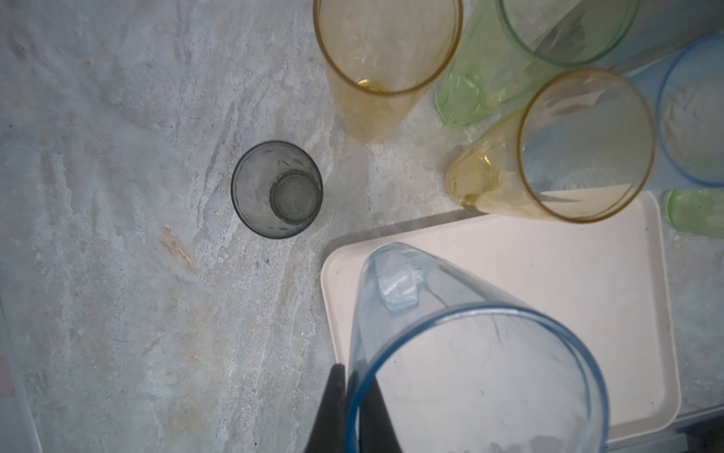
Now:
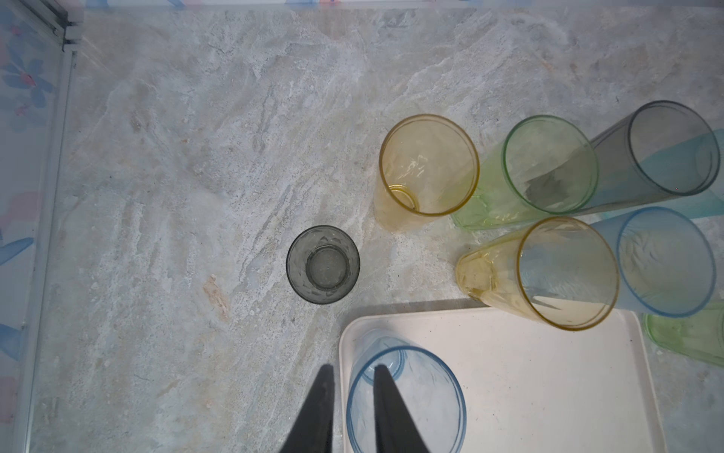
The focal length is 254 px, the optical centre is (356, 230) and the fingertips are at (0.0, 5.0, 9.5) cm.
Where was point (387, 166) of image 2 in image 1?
[332, 47]
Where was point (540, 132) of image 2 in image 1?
out of view
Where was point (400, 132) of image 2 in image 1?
out of view
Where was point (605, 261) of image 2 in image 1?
[638, 126]
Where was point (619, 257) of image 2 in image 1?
[659, 118]
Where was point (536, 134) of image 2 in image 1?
out of view
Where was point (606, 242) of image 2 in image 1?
[643, 99]
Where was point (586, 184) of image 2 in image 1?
[620, 15]
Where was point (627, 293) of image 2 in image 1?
[664, 165]
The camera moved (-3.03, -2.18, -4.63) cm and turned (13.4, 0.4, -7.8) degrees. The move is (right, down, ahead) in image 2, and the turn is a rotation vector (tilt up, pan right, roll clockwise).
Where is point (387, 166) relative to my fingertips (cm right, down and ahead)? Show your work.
Match in image 1: (332, 47)
Lens distortion: small
Corrected for the turn = (332, 47) rotated by (-13.4, -0.4, 7.8) degrees = (352, 124)
Parallax in y = 124 − 166 = -42 px
Pixels from centre = 124 − 230 = -106 px
Depth = (focal length × move down − pixels from centre × move ahead) / parallax = (254 × (-2.18) − (-106) × (-4.63)) / (-42) = (-553.72 − 490.78) / (-42) = -1044.5 / (-42) = 24.9 cm
Right of the camera ≈ 2.9 cm
Down from the camera ≈ -5.8 cm
Offset = (right, down, depth) − fingertips = (2.9, -5.8, 24.9) − (0.0, 5.0, 9.5) = (2.9, -10.8, 15.4) cm
If I closed now, would that point be between the fingertips? no
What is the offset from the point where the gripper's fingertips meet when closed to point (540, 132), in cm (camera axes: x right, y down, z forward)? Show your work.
Match in image 1: out of view, so can't triangulate
Estimated depth ≈ 22.8 cm
Right of the camera ≈ 16.5 cm
Down from the camera ≈ -8.2 cm
Offset = (right, down, depth) − fingertips = (16.5, -8.2, 22.8) − (0.0, 5.0, 9.5) = (16.5, -13.2, 13.3) cm
If I closed now, would that point be between the fingertips? no
